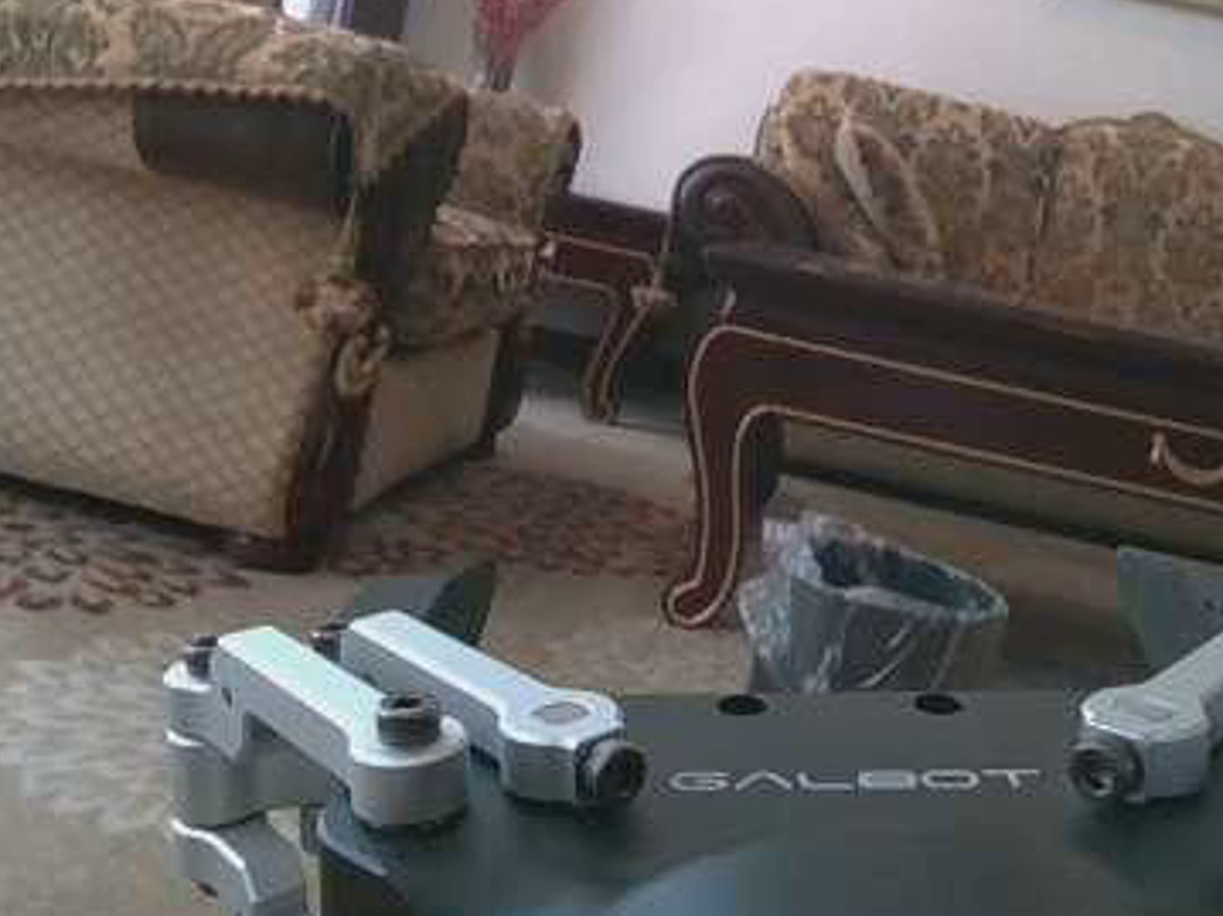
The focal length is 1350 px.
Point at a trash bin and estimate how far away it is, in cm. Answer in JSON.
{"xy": [846, 611], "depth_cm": 116.2}
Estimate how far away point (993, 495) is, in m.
2.869
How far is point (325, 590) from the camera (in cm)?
164.1
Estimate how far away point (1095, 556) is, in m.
2.680
